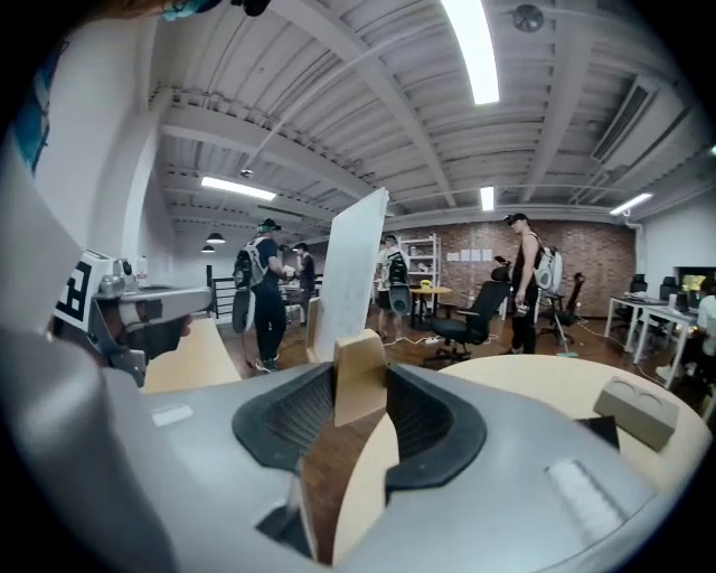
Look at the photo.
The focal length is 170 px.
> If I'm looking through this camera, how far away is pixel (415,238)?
4.69 meters
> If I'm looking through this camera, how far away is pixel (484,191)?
2.13 meters
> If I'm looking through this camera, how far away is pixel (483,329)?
1.34 meters
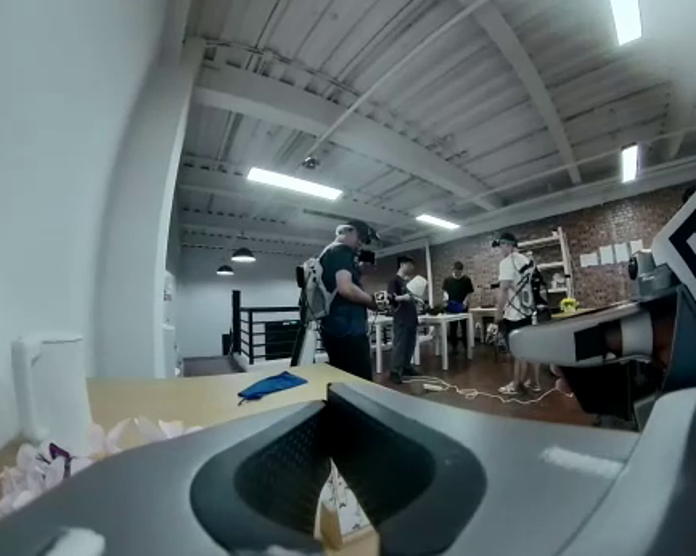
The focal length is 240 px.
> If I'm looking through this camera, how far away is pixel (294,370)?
1.02 meters
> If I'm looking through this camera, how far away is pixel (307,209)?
4.19 meters
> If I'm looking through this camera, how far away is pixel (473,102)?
2.04 meters
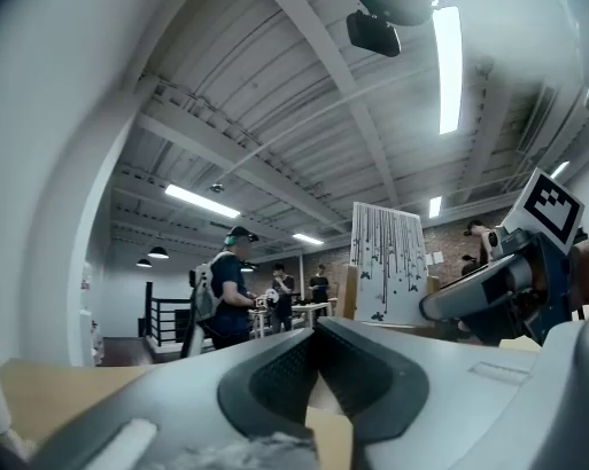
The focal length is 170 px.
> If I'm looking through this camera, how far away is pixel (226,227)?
4.25 meters
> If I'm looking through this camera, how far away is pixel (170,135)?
1.48 meters
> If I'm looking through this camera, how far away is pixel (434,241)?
3.70 meters
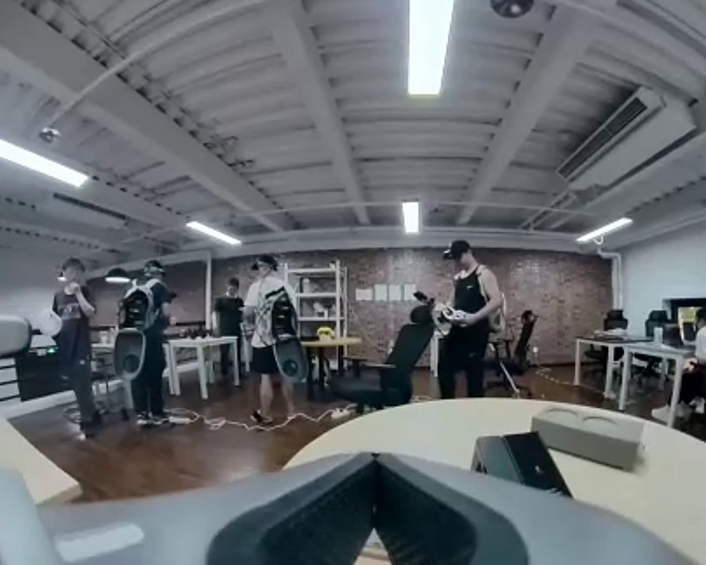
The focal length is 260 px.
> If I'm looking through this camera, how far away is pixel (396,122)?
2.46 meters
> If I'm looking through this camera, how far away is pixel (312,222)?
5.10 meters
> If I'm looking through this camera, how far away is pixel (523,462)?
0.29 meters
